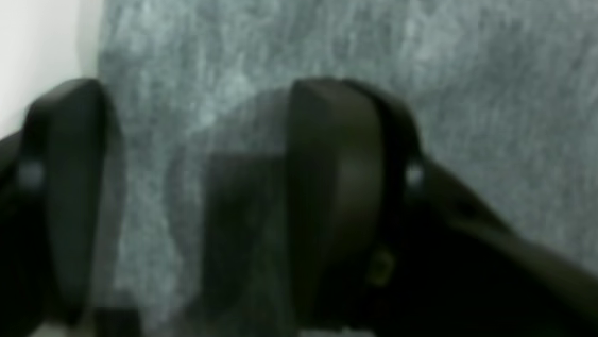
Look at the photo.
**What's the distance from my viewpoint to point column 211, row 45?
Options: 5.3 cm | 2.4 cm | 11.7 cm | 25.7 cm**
11.7 cm

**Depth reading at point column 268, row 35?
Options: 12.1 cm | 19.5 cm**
12.1 cm

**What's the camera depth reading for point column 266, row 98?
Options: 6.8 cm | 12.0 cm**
12.0 cm

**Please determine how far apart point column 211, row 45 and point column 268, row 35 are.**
1.2 cm

